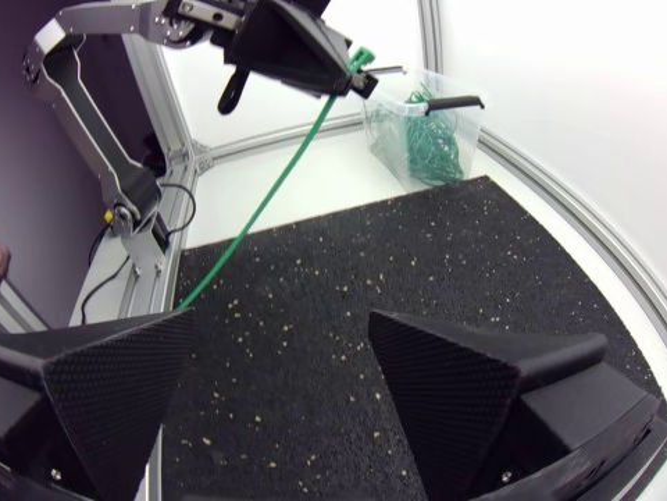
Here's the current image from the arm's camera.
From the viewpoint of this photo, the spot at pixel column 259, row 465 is 0.248 m away.
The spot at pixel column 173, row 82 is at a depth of 0.631 m.
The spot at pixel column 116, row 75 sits 1.943 m from the camera.
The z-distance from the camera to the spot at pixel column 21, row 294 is 0.890 m.
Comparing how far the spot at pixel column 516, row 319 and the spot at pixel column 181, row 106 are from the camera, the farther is the spot at pixel column 181, row 106.
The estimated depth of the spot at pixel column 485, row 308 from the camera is 0.354 m.
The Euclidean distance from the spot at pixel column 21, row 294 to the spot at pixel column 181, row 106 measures 1.187 m.
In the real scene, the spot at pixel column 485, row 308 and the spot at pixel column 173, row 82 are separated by 0.805 m, point to point.
